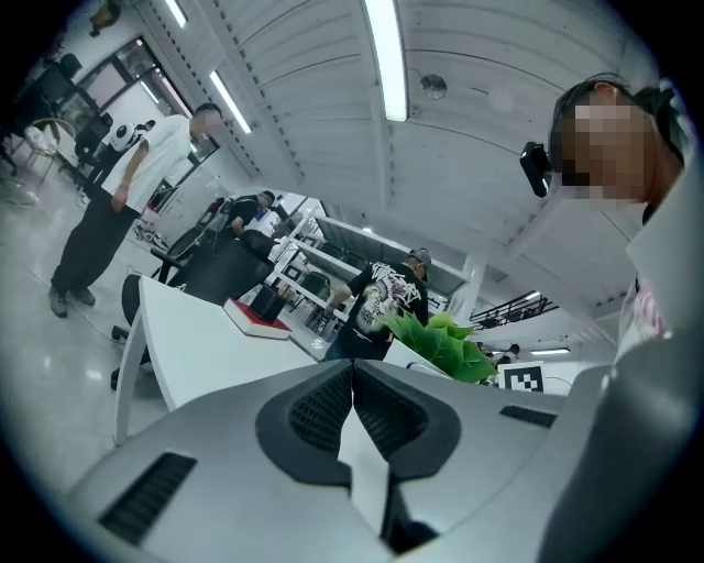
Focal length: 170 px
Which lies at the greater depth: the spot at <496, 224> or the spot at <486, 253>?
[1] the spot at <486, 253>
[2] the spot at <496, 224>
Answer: [1] the spot at <486, 253>
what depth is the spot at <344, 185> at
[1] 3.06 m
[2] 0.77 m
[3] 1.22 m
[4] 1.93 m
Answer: [1] 3.06 m
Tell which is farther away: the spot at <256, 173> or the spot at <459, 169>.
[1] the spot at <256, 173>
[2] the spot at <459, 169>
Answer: [1] the spot at <256, 173>
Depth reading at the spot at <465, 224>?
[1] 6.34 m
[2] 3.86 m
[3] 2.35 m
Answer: [3] 2.35 m
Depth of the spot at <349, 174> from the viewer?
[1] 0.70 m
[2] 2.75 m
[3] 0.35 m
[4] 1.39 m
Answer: [2] 2.75 m
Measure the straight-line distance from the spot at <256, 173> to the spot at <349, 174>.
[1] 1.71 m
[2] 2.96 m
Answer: [2] 2.96 m
